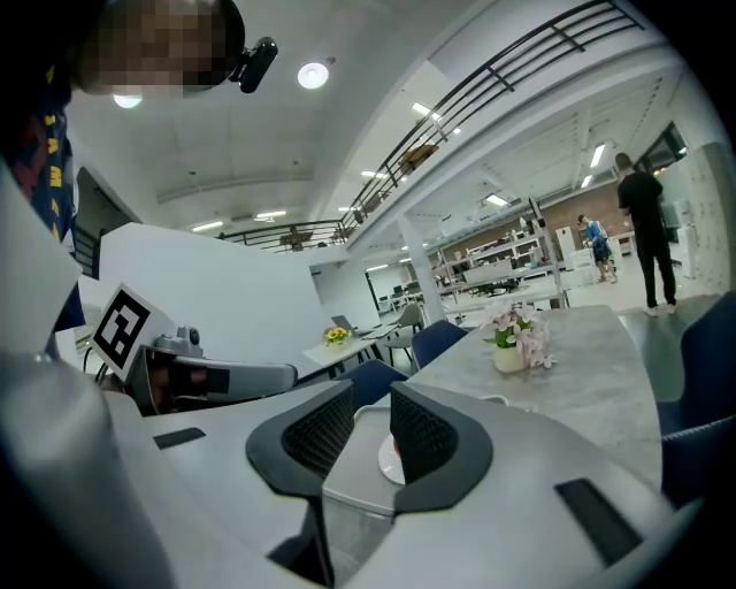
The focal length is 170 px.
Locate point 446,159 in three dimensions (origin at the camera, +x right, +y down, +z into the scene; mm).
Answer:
(1117, -2017, 2019)

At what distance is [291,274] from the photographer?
2.87 metres

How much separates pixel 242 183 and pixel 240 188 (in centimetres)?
18.3

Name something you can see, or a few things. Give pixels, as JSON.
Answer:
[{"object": "plate", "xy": [388, 464]}]

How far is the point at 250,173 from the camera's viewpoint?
3.65 metres

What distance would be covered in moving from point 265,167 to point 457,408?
5.95 meters

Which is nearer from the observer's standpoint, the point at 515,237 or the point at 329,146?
the point at 515,237

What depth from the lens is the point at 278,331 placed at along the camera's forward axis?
2.36 m

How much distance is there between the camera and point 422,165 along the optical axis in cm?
230.9

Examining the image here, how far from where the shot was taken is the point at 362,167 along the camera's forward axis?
4.22 meters

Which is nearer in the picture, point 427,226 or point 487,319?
point 487,319

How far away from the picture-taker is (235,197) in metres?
4.01

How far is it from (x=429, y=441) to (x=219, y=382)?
14.5 cm

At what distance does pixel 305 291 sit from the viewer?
3.00m

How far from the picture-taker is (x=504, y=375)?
39.7 centimetres

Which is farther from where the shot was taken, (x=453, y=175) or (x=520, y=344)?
(x=453, y=175)

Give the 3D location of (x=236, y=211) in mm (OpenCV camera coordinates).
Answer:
(-4381, -2829, 4508)

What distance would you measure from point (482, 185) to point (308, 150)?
4.47 metres
